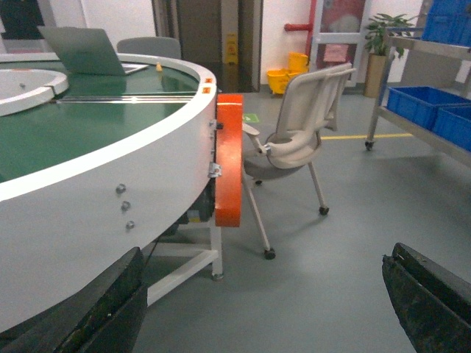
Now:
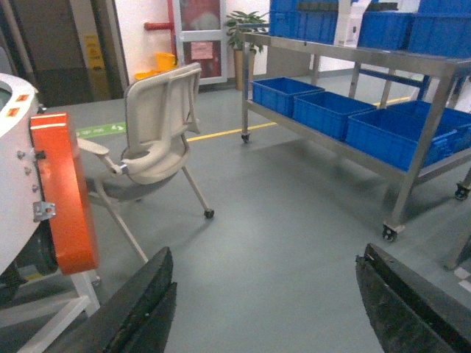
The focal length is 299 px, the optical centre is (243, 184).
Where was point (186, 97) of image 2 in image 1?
[333, 95]
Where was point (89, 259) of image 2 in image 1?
[237, 216]
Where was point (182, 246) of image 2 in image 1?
[294, 234]
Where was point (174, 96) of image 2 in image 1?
[324, 92]
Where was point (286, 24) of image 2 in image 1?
[446, 28]
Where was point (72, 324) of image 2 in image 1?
[198, 272]
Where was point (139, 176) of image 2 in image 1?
[276, 160]
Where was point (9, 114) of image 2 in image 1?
[204, 91]
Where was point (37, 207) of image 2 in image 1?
[210, 166]
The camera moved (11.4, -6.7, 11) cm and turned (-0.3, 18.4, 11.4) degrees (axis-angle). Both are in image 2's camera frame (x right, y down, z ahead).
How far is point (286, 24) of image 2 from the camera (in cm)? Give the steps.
Same point in image 1: (446, 28)
Lens distortion: small
Without the rotation = (446, 28) rotated by (0.3, -18.4, -11.4) degrees = (300, 22)
Shift in x = 300 - 286 = 14 px
Pixels from centre = 300 - 243 = 57 px
Depth = (focal length * move right - pixels from centre * move ahead) / shift = (299 * 11.4 - 57 * 11) / 14 = (3408.6 - 627) / 14 = 2781.6 / 14 = 198.7 cm
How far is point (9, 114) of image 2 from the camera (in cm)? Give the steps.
Same point in image 1: (204, 91)
Lens distortion: small
Without the rotation = (204, 91) rotated by (0.3, -18.4, -11.4) degrees = (78, 100)
Shift in x = 78 - 9 = 69 px
Pixels from centre = 78 - 243 = -165 px
Depth = (focal length * move right - pixels from centre * move ahead) / shift = (299 * 11.4 - (-165) * 11) / 69 = (3408.6 - (-1815)) / 69 = 5223.6 / 69 = 75.7 cm
